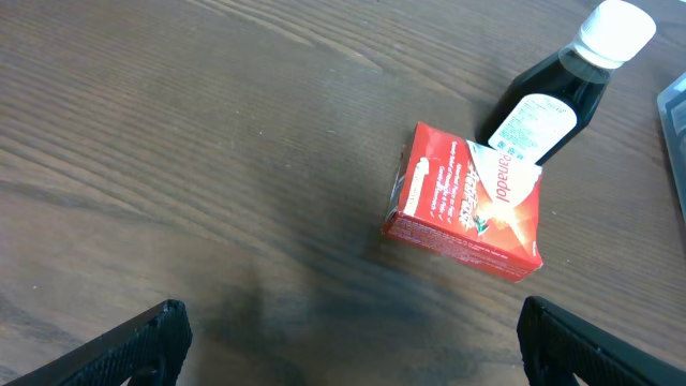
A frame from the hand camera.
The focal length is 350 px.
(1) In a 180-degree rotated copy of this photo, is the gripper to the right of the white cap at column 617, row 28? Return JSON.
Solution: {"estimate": "yes"}
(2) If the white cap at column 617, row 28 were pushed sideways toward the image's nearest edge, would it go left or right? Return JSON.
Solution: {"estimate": "right"}
